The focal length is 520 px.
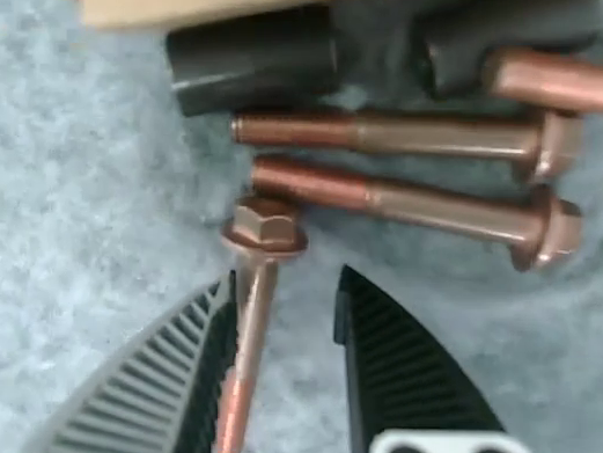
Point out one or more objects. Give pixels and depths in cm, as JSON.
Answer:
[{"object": "copper bolt", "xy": [251, 333], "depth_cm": 12.8}]

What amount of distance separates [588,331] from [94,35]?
0.478 ft

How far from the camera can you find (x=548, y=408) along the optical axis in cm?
14.2

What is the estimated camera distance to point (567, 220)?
0.395 feet

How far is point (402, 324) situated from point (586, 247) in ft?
0.188

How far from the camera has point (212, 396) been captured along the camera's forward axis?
0.102m

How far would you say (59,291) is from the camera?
146 millimetres

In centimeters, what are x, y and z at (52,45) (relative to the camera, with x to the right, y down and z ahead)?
(-6.2, -4.5, 12.9)

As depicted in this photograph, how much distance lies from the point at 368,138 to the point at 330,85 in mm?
15

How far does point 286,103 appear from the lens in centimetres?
12.4

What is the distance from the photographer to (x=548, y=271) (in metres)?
0.135

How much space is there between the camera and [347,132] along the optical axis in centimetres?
12.1

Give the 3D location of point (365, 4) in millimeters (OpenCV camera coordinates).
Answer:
(15, -51, 121)

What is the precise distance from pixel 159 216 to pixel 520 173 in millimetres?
92

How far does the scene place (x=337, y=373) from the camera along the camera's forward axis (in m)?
0.146
